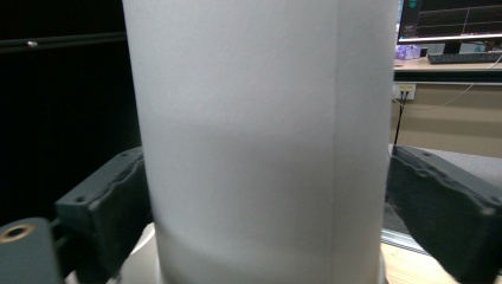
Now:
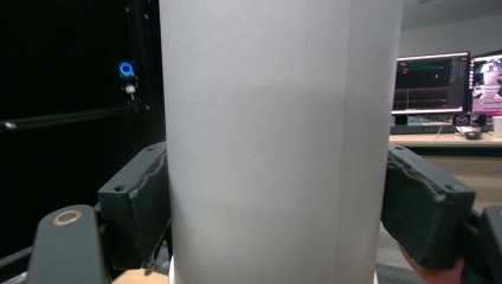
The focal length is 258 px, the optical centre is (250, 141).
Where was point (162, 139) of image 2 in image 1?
hidden
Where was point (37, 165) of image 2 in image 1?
[65, 87]
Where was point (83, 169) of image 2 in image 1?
[109, 94]
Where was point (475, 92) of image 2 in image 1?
out of view
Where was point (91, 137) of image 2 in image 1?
[114, 62]
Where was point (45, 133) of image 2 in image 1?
[68, 54]
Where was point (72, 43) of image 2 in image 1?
out of view
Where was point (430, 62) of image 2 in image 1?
out of view
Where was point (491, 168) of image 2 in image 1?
out of view
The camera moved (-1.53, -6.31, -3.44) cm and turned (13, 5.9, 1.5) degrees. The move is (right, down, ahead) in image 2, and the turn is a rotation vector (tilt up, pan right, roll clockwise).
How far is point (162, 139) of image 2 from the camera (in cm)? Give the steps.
In image 1: hidden, so can't triangulate
Depth by eye ~ 142.9 cm
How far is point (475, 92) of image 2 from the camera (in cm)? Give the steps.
In image 1: out of view, so can't triangulate
Depth by eye ~ 148.8 cm
